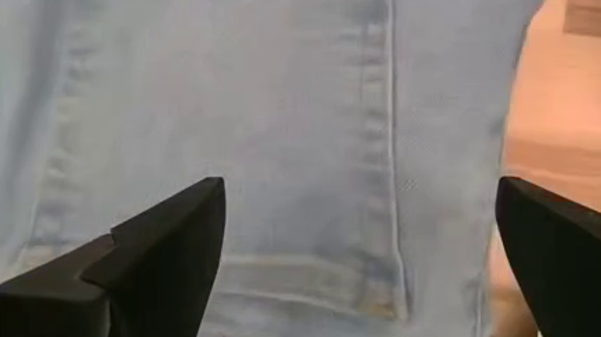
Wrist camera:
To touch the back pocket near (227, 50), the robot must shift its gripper 0.052 m left, 0.013 m up and 0.110 m forward.
